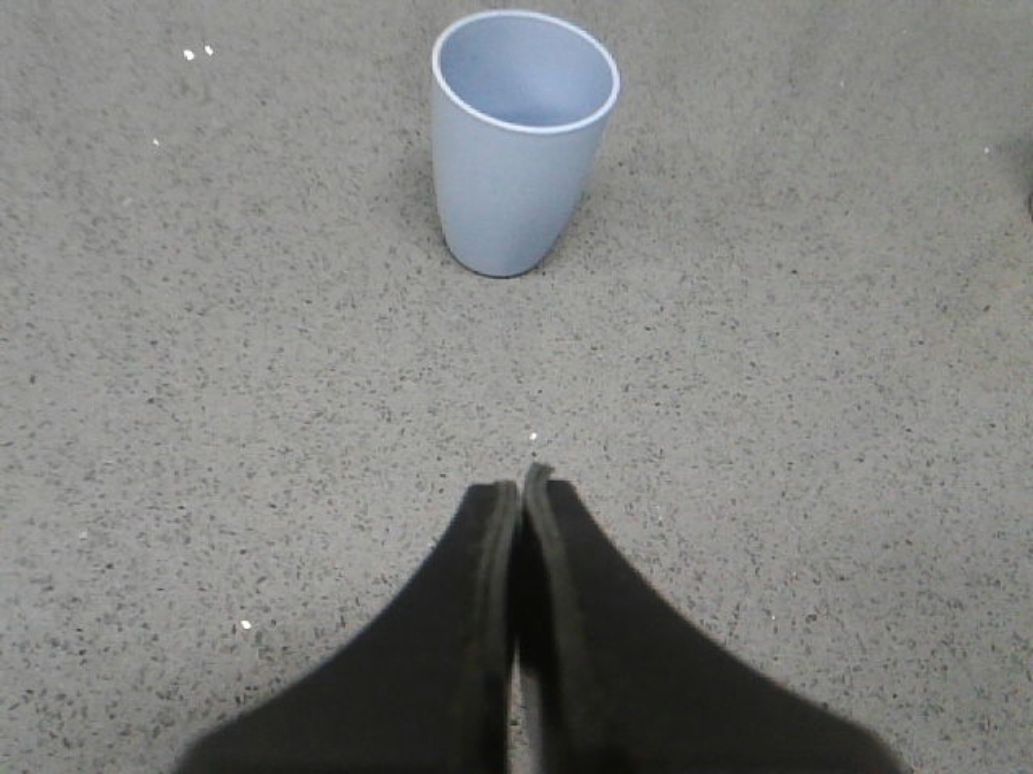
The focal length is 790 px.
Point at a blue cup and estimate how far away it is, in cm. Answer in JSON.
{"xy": [525, 84], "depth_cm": 37.2}
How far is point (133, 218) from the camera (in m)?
0.38
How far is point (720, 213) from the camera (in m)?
0.45
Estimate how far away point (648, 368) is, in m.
0.38
